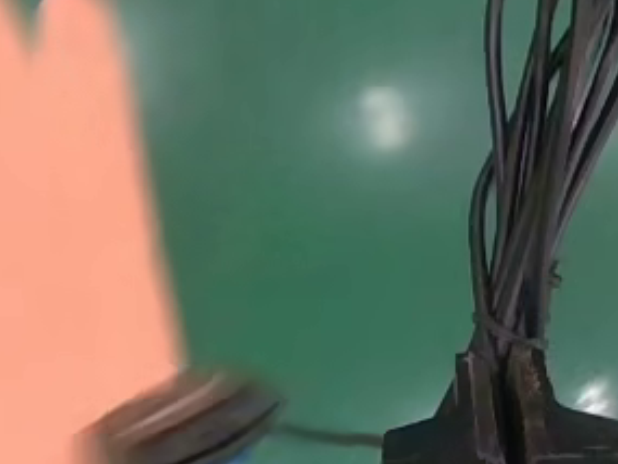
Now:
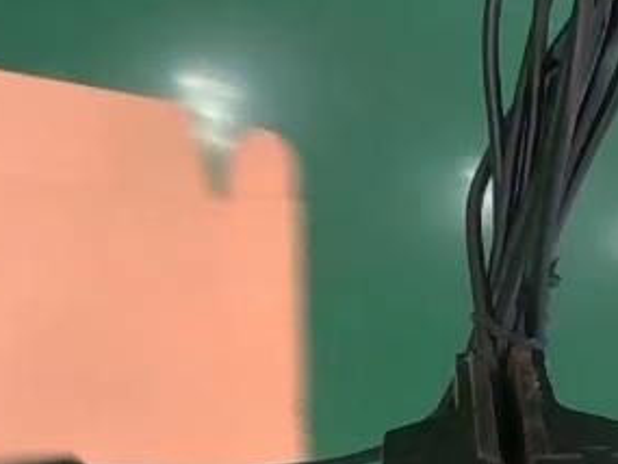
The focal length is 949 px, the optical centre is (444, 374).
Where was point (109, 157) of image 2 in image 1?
out of view
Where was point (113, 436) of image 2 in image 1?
out of view
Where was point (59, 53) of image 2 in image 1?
out of view
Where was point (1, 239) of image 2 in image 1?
out of view
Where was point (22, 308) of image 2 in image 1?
out of view
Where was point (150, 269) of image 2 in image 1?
out of view
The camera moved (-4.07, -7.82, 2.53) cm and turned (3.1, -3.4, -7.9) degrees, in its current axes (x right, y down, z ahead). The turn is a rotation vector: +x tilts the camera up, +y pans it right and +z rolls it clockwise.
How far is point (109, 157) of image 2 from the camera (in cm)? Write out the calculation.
In image 1: out of view, so can't triangulate
Estimated depth ≈ 49.4 cm
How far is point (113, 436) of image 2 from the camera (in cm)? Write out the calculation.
In image 1: out of view, so can't triangulate
Estimated depth ≈ 48.0 cm
